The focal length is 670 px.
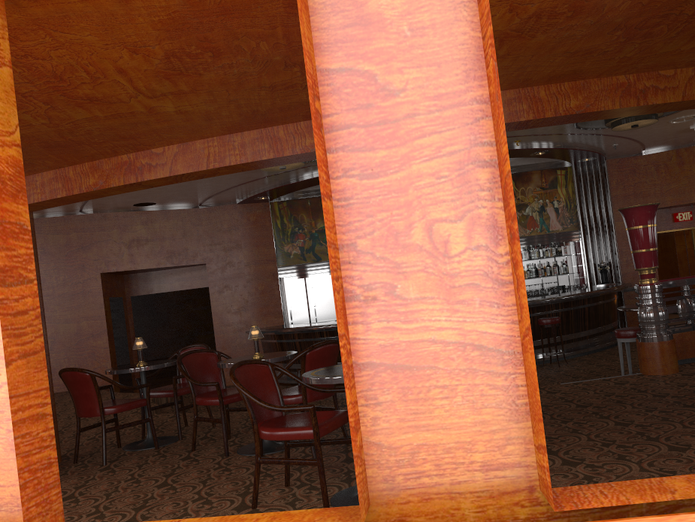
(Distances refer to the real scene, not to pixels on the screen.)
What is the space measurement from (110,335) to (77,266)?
4.57 ft

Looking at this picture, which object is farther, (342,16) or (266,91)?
(266,91)

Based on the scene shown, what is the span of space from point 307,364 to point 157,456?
1673 millimetres

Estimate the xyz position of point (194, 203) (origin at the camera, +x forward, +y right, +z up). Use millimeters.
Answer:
(12942, -2949, 1108)

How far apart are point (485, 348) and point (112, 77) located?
228 centimetres

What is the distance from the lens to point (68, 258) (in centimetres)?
1216

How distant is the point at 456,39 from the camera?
166 cm

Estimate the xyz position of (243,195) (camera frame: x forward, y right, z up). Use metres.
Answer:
(12.66, -1.98, 1.24)

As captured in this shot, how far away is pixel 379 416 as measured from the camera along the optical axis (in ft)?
5.42

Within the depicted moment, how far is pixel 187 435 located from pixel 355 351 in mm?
4971

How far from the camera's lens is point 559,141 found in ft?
36.6

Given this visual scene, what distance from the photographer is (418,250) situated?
165cm

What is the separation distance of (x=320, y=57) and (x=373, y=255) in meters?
0.52

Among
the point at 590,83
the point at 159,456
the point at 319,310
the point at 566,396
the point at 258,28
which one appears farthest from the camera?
the point at 319,310

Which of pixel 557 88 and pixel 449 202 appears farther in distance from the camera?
pixel 557 88

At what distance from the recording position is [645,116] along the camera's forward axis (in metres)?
9.42

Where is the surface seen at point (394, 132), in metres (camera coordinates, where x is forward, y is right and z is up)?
(1.67, 0.12, 0.32)

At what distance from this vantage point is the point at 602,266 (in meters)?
13.3

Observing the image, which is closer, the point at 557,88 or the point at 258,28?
the point at 258,28

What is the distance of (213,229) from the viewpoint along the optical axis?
522 inches

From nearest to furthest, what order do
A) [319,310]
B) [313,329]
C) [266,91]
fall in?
[266,91] → [313,329] → [319,310]

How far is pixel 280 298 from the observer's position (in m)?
13.5

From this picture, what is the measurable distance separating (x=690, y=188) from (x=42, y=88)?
512 inches
